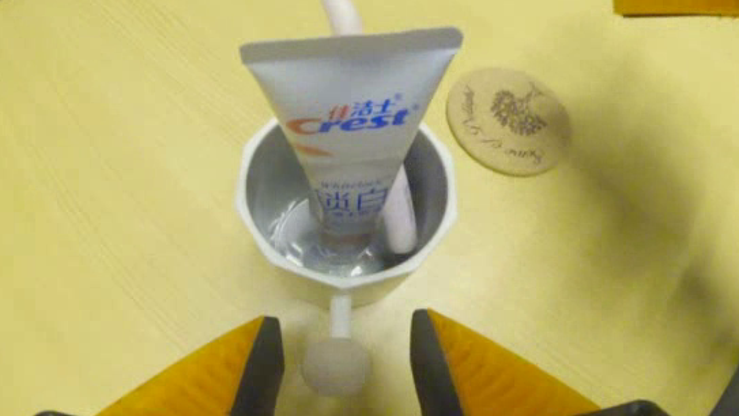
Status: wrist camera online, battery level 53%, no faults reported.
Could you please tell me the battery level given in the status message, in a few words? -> 53% battery
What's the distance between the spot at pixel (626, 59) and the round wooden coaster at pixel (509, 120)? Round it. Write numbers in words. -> fourteen centimetres
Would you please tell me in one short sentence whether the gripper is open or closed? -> The gripper is open.
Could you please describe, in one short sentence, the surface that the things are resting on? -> They are on a light, yellowish wood-look tabletop.
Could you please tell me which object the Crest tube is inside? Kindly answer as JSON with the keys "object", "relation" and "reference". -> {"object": "Crest tube", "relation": "in", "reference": "cup"}
